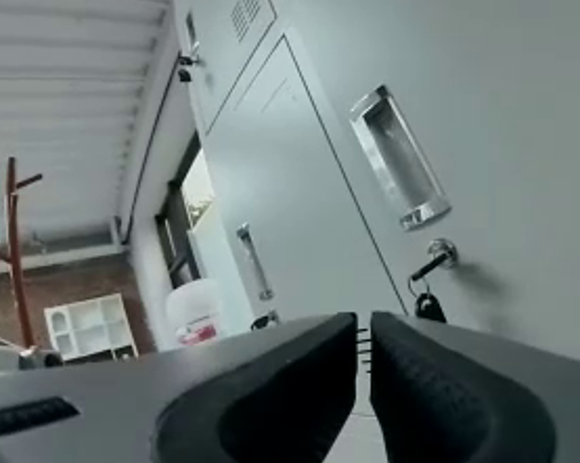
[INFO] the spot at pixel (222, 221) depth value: 20.6 inches.
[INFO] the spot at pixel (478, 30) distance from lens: 5.8 inches.
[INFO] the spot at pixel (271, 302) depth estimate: 17.5 inches.
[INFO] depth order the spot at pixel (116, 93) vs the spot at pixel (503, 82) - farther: The spot at pixel (116, 93).
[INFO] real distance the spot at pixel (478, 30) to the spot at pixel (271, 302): 15.6 inches.
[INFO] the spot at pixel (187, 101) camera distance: 86.3 inches.
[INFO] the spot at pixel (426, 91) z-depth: 7.5 inches.
